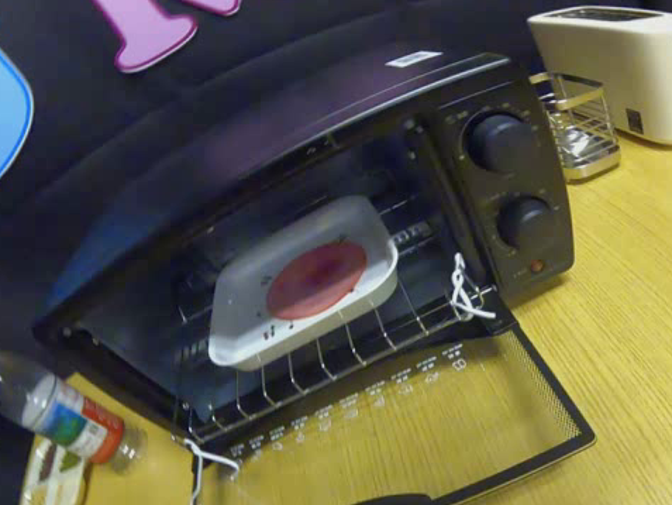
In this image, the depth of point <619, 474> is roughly 18.3cm.
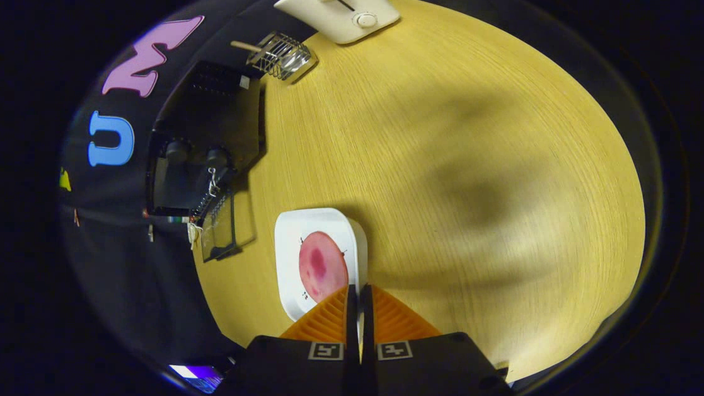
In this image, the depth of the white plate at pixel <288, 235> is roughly 22.9cm.
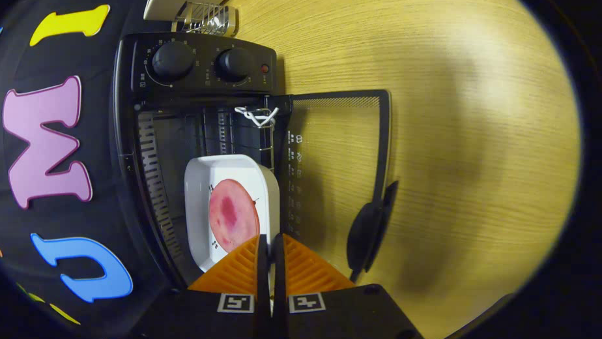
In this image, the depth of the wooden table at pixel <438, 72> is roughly 13.1cm.
